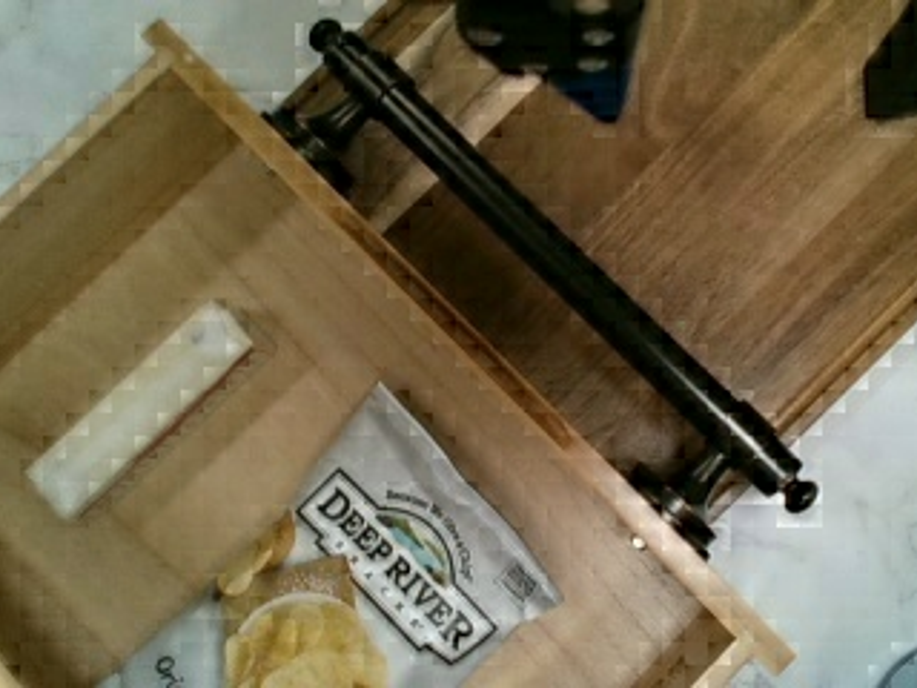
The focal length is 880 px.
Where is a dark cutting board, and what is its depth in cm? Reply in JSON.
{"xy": [812, 216], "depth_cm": 44.7}
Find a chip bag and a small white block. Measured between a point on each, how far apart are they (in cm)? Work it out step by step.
Chip bag: pixel (365, 589), depth ≈ 38.6 cm
Small white block: pixel (138, 411), depth ≈ 39.6 cm
Offset in the image plane ≈ 12.8 cm
Depth offset = 39.6 − 38.6 = 1.0 cm
Straight-line distance = √(offset in the image plane² + depth offset²) = √(12.8² + 1.0²) = 12.8 cm
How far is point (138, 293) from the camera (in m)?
0.44
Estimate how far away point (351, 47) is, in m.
0.40
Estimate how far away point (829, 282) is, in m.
0.44
